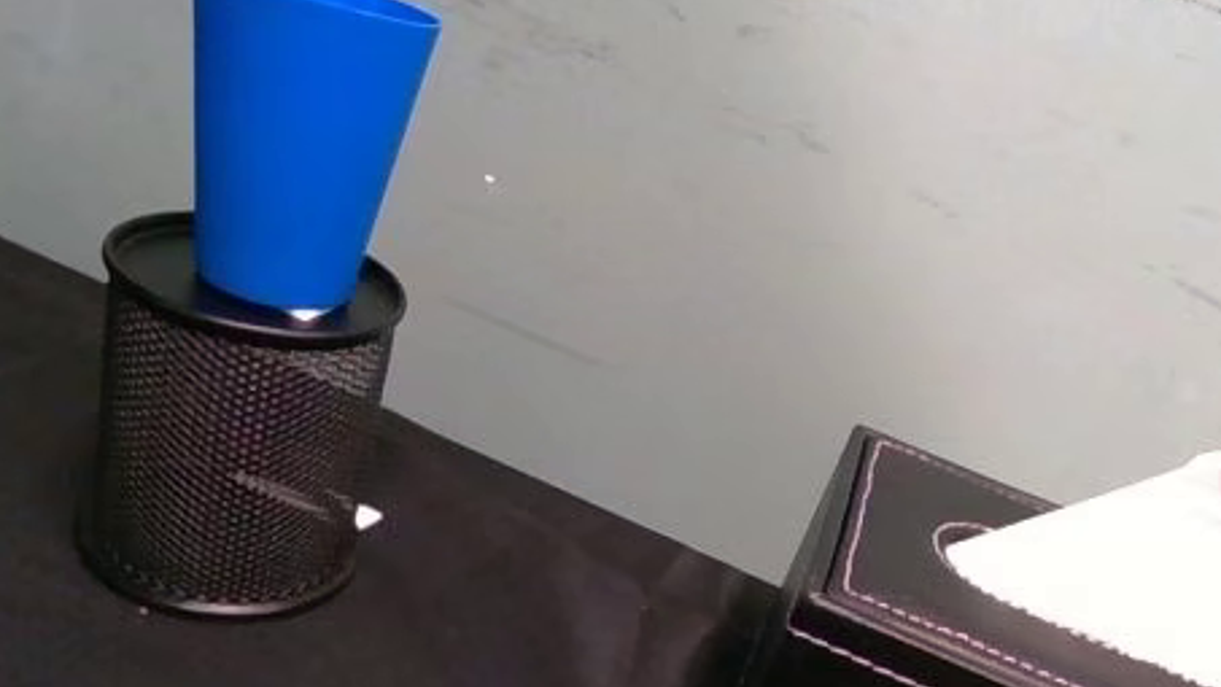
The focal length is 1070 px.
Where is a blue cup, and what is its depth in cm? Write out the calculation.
Pixel: (311, 60)
Opposite edges: (195, 108), (390, 171)
Apparent size = √((390 - 195)² + (171 - 108)²) = 205 px
Physical size ≈ 5.1 cm
Distance = focal length · physical size / apparent size = 1070 · 5.1 / 205 = 26.6 cm
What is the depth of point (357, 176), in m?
0.276
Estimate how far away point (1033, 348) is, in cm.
61.9
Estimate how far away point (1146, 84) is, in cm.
54.9
